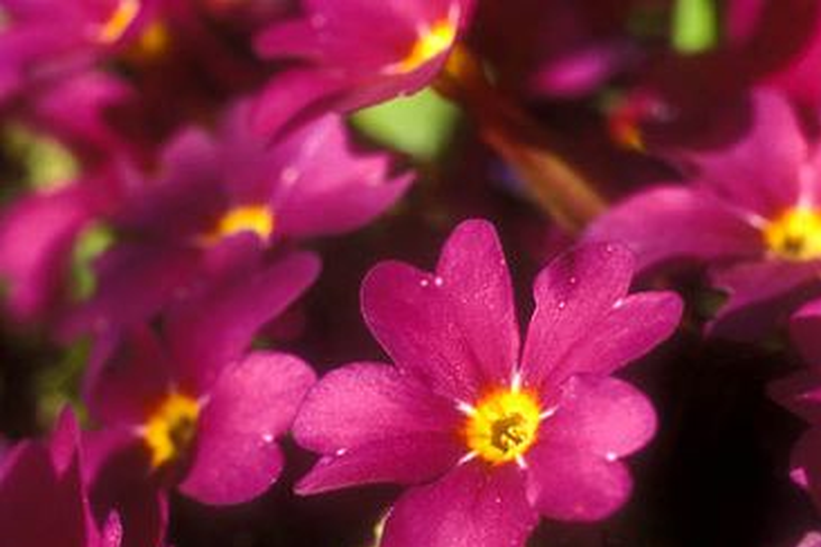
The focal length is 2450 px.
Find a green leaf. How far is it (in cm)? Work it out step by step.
Pixel: (411, 124)
Edge pixels: (353, 124), (454, 124)
Size in the image = 454 - 353 = 101 px
Physical size ≈ 1.1 cm
Distance from the camera = focal length · physical size / size in the image = 2450 · 1.1 / 101 = 26.7 cm
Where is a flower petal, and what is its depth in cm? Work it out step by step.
Pixel: (449, 314)
Edge pixels: (443, 249), (474, 400)
Size in the image = √((474 - 443)² + (400 - 249)²) = 154 px
Physical size ≈ 1.1 cm
Distance from the camera = focal length · physical size / size in the image = 2450 · 1.1 / 154 = 17.5 cm
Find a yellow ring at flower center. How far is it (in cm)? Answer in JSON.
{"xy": [801, 234], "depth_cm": 20.6}
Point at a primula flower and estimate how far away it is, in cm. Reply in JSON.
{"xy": [487, 411], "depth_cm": 18.3}
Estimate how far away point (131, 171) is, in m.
0.249
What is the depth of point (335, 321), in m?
0.214
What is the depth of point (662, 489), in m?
0.189
